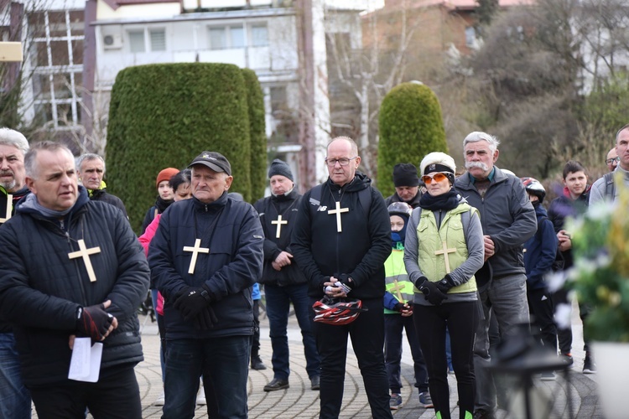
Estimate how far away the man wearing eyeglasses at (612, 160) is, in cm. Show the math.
Opposite edges: (609, 150), (614, 169)
Actual span ≈ 20.9 cm
Span in pixels = √((614 - 609)² + (169 - 150)²) = 20 px
Focal length ≈ 890 px
Distance from the camera = focal length · actual span / span in pixels = 890 · 20.9 / 20 = 930.0 cm
